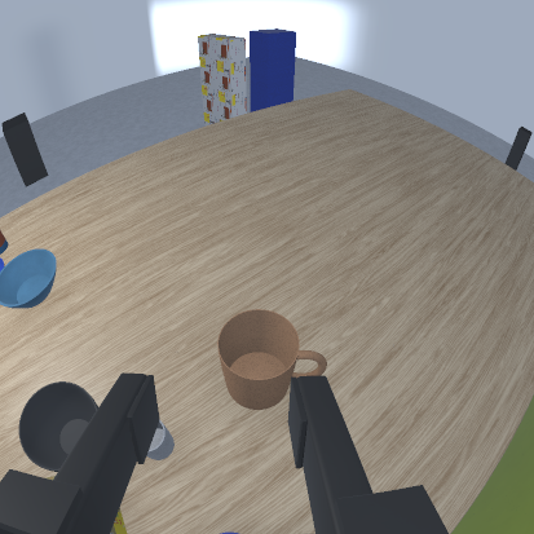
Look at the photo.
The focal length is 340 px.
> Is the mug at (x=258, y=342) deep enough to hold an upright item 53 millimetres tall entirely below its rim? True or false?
true
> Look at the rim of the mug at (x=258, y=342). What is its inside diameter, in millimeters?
about 82 millimetres
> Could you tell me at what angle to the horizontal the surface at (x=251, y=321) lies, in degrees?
about 89 degrees
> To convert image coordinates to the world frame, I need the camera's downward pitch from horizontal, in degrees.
about 47 degrees
